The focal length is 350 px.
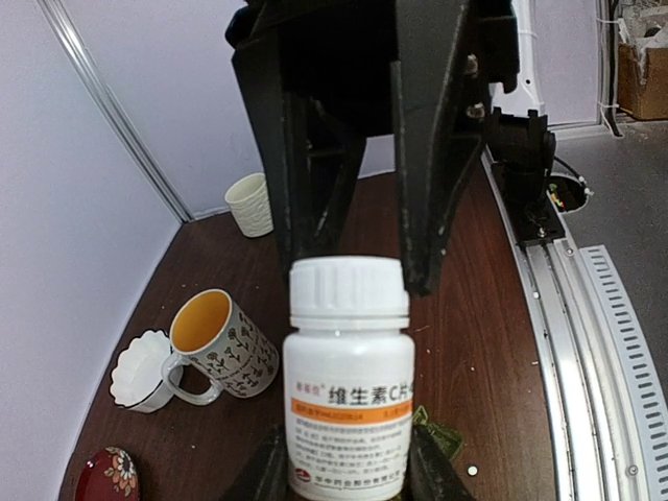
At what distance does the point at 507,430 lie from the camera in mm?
286

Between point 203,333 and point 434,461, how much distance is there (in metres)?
0.383

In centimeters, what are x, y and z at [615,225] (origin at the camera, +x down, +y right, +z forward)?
(-4.9, 37.6, 38.6)

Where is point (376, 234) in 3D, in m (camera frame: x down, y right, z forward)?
(-0.042, 0.051, 0.547)

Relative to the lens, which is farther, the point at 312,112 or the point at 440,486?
the point at 312,112

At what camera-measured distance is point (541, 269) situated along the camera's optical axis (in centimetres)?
39.3

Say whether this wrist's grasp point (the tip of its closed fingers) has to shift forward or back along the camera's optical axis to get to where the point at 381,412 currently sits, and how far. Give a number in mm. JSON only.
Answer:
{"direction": "back", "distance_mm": 21}

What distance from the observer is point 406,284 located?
0.081 m

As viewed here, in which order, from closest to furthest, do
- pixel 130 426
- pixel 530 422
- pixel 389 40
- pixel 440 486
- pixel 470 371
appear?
1. pixel 440 486
2. pixel 389 40
3. pixel 530 422
4. pixel 470 371
5. pixel 130 426

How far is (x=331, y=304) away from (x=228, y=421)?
0.399m

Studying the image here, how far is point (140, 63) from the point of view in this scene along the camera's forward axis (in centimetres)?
58.5

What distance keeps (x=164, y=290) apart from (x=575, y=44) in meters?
0.925

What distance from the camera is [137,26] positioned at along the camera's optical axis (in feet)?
1.720

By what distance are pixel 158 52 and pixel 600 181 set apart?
857 mm

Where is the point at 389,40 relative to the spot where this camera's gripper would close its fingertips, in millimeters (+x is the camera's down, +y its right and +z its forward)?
(-122, 13, 1)

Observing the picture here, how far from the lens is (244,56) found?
0.312 feet

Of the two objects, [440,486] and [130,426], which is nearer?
[440,486]

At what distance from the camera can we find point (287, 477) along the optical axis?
7.7cm

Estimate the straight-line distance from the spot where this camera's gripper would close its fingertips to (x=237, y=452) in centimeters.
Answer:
34.4

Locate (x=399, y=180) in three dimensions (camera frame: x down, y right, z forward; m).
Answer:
(-0.019, 0.013, 0.079)

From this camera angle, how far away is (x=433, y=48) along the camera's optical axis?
73 millimetres

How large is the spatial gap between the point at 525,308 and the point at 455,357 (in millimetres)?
102

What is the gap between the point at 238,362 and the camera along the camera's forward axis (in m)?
0.362

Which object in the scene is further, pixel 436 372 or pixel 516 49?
pixel 436 372

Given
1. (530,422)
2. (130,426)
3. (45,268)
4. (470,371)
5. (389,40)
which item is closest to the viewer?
(389,40)

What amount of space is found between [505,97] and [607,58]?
13.48 inches

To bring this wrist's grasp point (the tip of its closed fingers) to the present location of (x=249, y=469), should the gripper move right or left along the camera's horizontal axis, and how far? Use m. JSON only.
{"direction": "left", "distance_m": 0.022}
